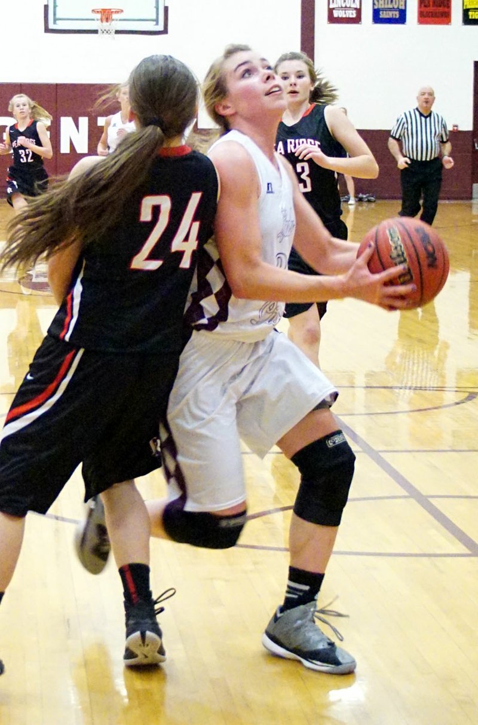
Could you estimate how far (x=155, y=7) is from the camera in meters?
18.4

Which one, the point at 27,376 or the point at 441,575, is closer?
the point at 27,376

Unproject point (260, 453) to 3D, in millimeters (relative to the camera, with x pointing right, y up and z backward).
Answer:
(56, -241, -2844)

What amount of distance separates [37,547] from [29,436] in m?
1.26

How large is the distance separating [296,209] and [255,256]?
1.32ft

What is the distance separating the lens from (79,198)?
2453mm

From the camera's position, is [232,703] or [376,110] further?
[376,110]

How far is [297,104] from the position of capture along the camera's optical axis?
17.7ft

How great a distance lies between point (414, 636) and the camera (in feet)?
9.70

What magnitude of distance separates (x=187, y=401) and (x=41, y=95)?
16738mm

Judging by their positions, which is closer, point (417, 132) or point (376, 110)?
point (417, 132)

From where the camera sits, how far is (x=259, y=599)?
324cm

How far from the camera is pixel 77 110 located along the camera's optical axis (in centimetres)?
1853

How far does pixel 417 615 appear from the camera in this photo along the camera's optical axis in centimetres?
309

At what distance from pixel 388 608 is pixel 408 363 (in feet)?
12.4

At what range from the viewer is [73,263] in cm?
257

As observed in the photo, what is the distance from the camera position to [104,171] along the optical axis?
2.44 m

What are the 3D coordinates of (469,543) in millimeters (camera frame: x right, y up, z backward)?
(795, -625, -3697)

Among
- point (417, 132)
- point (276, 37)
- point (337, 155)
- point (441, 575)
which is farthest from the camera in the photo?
point (276, 37)

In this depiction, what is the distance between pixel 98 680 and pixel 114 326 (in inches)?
35.4

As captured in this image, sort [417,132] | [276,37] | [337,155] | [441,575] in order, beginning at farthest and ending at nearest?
[276,37] > [417,132] > [337,155] > [441,575]

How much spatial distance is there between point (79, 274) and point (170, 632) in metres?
1.08

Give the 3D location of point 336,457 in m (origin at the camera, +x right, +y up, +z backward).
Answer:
(0.25, -0.25, -2.79)
